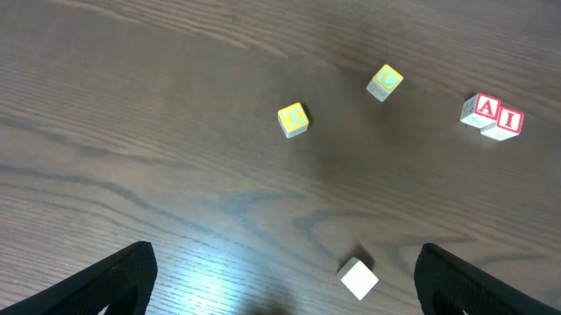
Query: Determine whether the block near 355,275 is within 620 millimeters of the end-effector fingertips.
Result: yes
